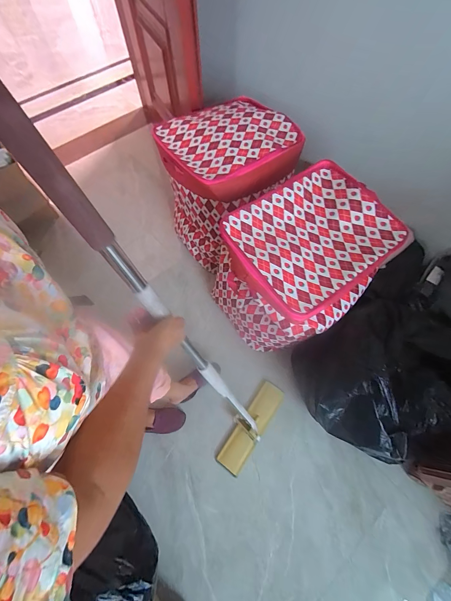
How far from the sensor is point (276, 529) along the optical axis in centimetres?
92.3

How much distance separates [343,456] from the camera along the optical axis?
0.99m

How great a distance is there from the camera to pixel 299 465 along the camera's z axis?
3.282ft

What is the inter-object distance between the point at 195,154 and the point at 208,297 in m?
0.62

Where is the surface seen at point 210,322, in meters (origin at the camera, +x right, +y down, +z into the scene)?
(-0.070, 0.107, 1.288)

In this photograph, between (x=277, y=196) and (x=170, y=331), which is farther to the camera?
(x=277, y=196)

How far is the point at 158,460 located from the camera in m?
1.02

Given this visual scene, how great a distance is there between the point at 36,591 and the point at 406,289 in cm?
123.9

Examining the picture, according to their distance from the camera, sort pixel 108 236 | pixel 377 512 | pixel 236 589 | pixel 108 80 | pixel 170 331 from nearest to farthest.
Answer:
pixel 108 236 → pixel 170 331 → pixel 236 589 → pixel 377 512 → pixel 108 80

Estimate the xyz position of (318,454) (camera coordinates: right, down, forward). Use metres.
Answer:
(0.348, 0.578, 1.002)

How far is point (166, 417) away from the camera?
1.03 metres

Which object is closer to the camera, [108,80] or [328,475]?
[328,475]

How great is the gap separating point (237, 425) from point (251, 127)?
1.14 meters

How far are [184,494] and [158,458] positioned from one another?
0.16 m

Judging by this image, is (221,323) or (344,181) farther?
(221,323)

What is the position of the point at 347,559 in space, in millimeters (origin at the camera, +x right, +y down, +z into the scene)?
(408, 869, 895)

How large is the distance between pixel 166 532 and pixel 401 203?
4.990 ft

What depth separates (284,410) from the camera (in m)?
1.06

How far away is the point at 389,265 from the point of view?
109.2cm

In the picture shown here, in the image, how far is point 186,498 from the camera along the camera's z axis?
0.96m

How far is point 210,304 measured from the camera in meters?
1.30

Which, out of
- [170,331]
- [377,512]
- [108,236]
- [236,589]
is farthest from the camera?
[377,512]

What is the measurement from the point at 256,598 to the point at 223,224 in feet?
3.87
